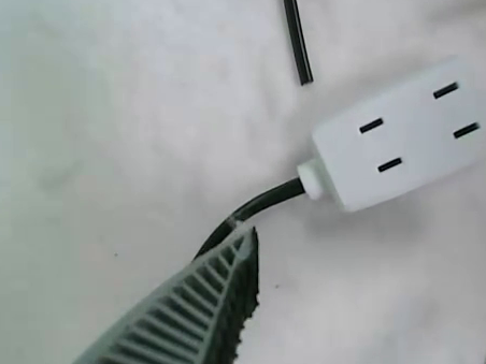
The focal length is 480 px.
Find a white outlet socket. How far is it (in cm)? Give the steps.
Location: (399, 147)
Endpoints: (304, 185), (485, 99)
Span in the image = √((485 − 304)² + (185 − 99)²) = 200 px
True span ≈ 5.4 cm
Depth = focal length × true span / span in the image = 480 × 5.4 / 200 = 13.0 cm
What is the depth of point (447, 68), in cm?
12.8
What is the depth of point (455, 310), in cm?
14.3
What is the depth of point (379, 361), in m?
0.146
